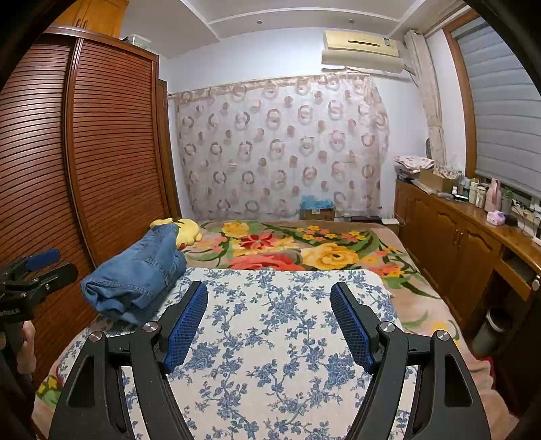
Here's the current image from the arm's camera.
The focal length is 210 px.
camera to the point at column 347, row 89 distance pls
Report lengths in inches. 63.3in.
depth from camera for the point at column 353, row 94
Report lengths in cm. 161.3cm.
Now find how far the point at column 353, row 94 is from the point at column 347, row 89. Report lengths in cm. 7.3cm.
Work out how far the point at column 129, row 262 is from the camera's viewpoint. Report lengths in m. 0.410m.
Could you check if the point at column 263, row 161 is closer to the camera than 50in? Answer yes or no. No.
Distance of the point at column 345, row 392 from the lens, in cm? 22.8cm.
